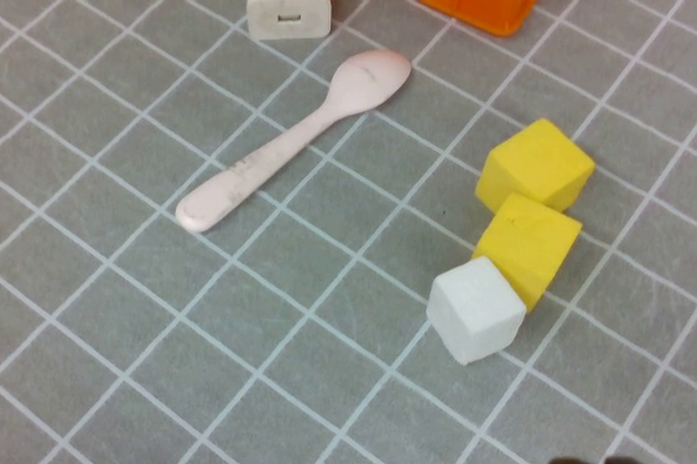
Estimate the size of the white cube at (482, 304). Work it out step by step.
True size ≈ 4.1 cm
Edges: (438, 332), (512, 287)
Apparent size = √((512 - 438)² + (332 - 287)²) = 87 px
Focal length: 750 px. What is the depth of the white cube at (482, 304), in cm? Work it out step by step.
Depth = focal length × true size / apparent size = 750 × 4.1 / 87 = 35.3 cm
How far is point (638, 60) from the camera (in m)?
0.44
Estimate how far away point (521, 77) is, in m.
0.43
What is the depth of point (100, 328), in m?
0.36
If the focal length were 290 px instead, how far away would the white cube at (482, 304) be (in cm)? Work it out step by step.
Depth = focal length × true size / apparent size = 290 × 4.1 / 87 = 13.7 cm
